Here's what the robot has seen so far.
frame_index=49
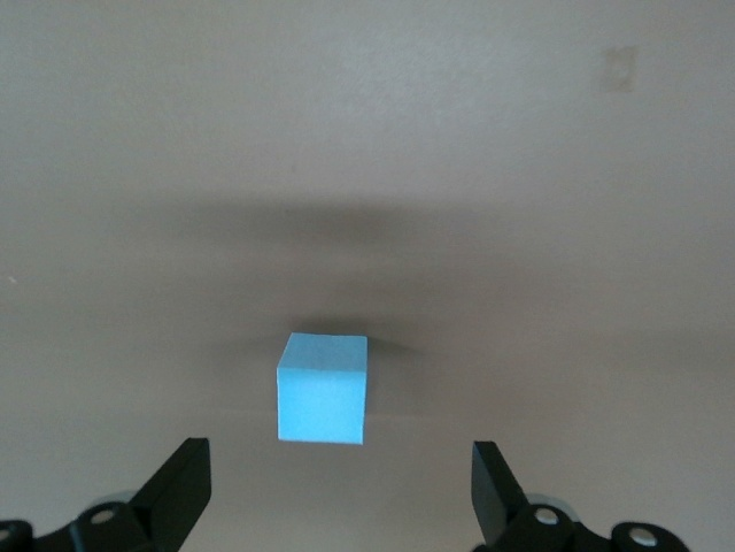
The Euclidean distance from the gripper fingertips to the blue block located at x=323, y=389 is 14 cm.
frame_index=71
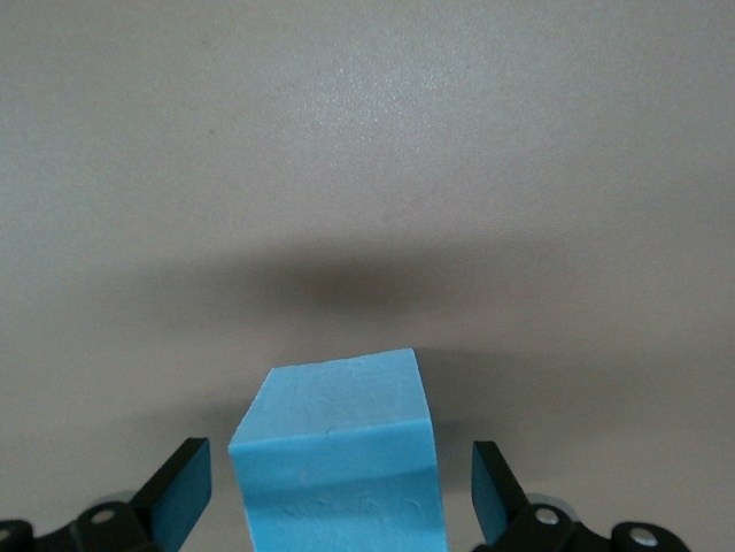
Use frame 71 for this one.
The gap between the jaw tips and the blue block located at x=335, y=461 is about 4 cm.
